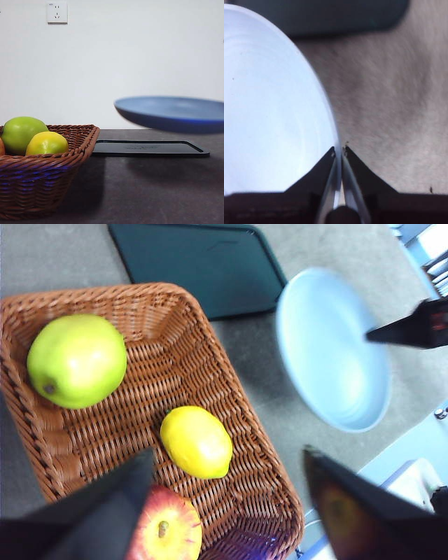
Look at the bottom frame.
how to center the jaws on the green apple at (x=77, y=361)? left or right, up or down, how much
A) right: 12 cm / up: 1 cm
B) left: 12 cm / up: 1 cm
B
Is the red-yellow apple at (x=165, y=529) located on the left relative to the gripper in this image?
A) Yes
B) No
A
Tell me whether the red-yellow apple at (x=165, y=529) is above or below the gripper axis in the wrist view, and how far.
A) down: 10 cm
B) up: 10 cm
A
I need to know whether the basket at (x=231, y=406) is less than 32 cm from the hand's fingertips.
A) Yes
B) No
A
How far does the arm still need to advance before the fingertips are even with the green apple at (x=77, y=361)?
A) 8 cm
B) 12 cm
B
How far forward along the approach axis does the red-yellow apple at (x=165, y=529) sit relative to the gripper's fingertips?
6 cm
